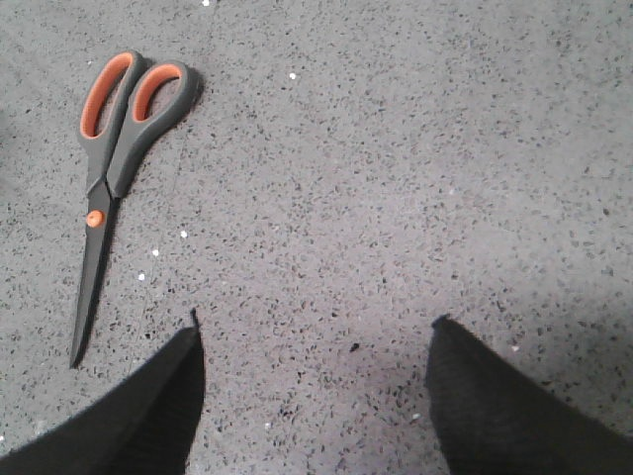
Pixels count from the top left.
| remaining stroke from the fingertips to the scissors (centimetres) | 19.5 |
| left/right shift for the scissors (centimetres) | 12.0 to the left |
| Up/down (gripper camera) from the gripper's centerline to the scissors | up |
